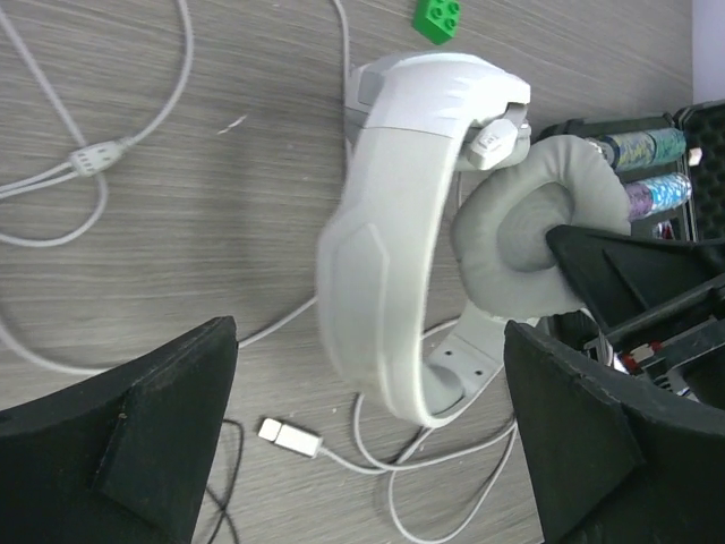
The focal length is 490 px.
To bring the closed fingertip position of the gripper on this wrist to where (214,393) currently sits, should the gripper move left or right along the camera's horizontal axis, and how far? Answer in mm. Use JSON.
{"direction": "left", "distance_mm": 42}

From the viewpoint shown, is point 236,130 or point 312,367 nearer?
point 236,130

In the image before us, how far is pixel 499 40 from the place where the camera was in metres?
0.47

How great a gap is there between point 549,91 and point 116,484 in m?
0.55

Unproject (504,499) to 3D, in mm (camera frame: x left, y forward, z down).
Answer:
(-137, 464, 219)

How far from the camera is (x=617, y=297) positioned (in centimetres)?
25.0

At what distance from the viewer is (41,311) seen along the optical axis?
270mm

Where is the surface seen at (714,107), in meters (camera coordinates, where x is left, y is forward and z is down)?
(-0.407, 0.549, -0.191)

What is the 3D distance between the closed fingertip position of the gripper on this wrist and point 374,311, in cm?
4.0

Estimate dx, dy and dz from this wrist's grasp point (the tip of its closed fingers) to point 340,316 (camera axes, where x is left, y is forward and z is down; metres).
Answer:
(0.011, 0.047, -0.001)

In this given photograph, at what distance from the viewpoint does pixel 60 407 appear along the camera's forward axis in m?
0.08

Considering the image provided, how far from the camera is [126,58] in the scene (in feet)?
0.97

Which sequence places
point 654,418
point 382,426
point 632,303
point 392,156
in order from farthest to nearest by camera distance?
1. point 382,426
2. point 632,303
3. point 392,156
4. point 654,418

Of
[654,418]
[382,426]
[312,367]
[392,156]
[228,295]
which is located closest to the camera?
[654,418]

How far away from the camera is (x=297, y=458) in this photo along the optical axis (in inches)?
13.72

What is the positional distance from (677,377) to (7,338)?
33.8cm

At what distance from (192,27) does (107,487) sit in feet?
1.02

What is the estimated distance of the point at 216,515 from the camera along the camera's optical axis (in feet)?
1.04

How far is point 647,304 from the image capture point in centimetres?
23.9

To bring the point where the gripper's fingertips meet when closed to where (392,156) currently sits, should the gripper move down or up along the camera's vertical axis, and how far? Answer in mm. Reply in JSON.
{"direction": "up", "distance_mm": 62}

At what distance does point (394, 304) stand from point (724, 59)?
31.31 inches

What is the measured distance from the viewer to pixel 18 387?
0.863 feet

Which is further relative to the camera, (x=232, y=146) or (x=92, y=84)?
(x=232, y=146)

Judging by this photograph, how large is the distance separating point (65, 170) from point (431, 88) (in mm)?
211

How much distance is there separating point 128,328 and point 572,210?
0.27 metres

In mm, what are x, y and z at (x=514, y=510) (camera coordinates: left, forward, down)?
(-150, 471, 234)

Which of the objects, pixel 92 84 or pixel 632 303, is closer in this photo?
pixel 632 303
